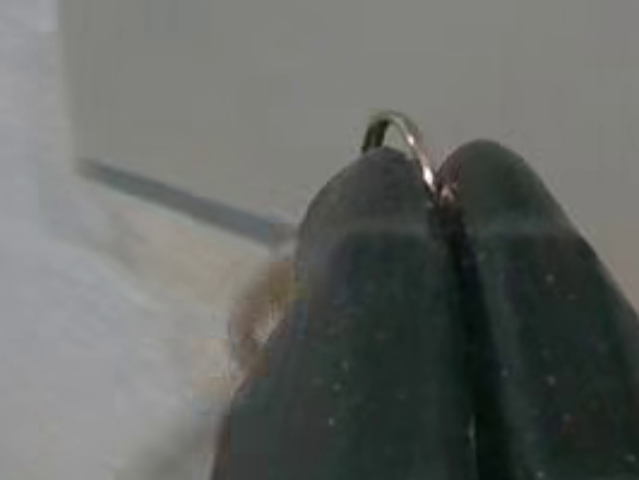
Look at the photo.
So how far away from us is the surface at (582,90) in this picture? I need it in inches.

5.7 inches

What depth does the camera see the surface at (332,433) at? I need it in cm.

6.2 centimetres

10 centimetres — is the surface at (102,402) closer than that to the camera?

nope

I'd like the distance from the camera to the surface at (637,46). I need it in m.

0.137 metres

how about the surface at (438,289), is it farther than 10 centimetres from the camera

nope

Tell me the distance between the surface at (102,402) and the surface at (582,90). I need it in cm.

17.8 centimetres

